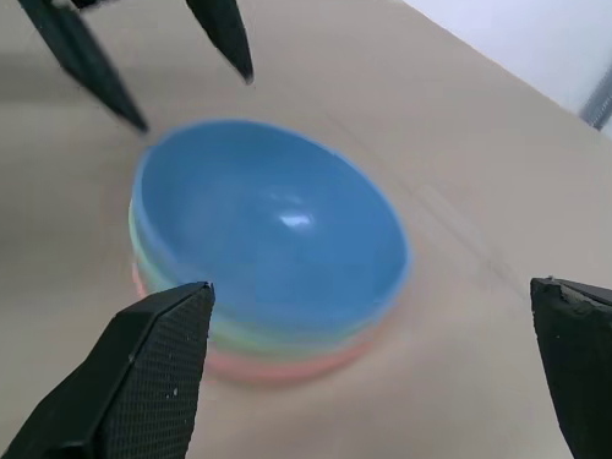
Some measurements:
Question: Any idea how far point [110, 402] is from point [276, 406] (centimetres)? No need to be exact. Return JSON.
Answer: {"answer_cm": 21}

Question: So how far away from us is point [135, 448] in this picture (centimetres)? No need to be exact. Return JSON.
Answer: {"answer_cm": 6}

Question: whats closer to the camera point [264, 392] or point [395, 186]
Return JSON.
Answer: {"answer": "point [264, 392]"}

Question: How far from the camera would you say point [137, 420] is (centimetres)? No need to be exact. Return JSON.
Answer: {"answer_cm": 7}

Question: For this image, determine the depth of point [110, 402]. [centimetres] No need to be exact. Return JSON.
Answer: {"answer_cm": 6}

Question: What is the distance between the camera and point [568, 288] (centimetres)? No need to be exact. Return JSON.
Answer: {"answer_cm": 9}

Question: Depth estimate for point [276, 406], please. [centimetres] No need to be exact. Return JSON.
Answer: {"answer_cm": 25}

